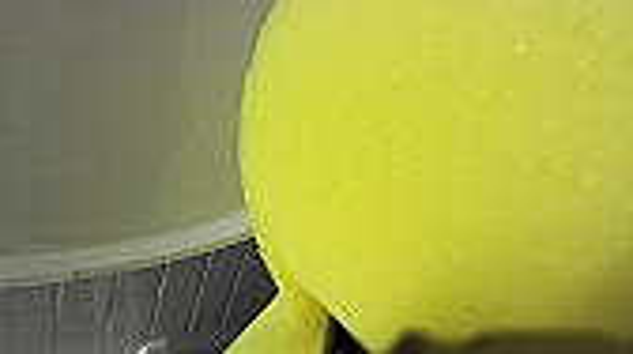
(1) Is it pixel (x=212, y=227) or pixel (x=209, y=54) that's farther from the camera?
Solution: pixel (x=212, y=227)
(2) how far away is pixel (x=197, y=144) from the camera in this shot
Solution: 20.3 centimetres
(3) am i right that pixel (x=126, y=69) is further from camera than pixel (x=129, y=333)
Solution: no
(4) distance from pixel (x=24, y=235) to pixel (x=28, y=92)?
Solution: 8.0 centimetres
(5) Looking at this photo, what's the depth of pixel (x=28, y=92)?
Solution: 16.2 centimetres
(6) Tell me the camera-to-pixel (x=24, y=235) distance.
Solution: 18.2 centimetres
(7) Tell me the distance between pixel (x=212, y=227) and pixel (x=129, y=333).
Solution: 53.4 centimetres
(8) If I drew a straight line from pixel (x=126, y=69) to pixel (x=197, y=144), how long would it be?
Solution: 5.5 centimetres
